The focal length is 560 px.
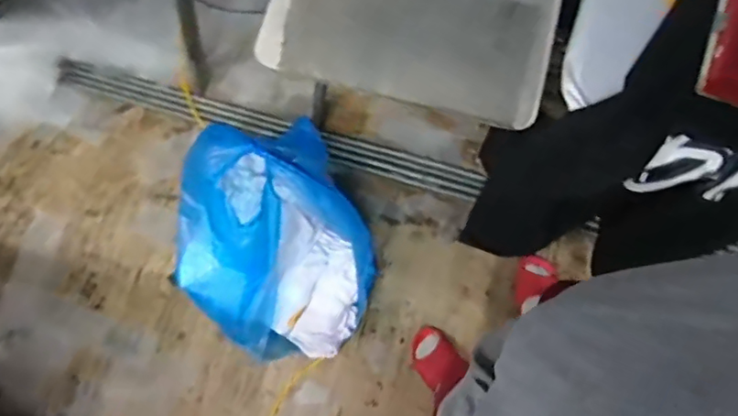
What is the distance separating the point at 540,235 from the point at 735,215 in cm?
35.6

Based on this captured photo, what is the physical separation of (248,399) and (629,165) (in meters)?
1.06

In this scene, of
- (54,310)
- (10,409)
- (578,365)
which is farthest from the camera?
(54,310)

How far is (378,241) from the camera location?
1.55 metres

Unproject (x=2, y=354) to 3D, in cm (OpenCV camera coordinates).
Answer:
(-92.3, 36.8, 140.5)

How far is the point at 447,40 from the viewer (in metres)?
0.79

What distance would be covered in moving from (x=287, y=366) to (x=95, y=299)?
0.54 meters

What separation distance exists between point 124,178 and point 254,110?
0.41 meters

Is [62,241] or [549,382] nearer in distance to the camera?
[549,382]

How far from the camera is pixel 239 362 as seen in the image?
1.45 meters

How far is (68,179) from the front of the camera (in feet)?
5.19

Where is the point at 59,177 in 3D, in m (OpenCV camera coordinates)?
(-0.873, -0.087, 1.576)

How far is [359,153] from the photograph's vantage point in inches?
61.84

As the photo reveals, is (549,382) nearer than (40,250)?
Yes

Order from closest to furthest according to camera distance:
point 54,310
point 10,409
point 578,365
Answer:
point 578,365 → point 10,409 → point 54,310

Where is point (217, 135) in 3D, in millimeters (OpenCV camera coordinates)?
(-323, -155, 1189)

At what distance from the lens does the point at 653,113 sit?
84.3 centimetres

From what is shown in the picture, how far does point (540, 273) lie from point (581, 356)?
1166mm

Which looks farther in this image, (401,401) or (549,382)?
(401,401)

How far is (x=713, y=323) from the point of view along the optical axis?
11.98 inches

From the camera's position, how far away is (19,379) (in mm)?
1407

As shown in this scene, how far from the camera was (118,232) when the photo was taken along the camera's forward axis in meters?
1.54

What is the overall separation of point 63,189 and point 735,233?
1604 millimetres
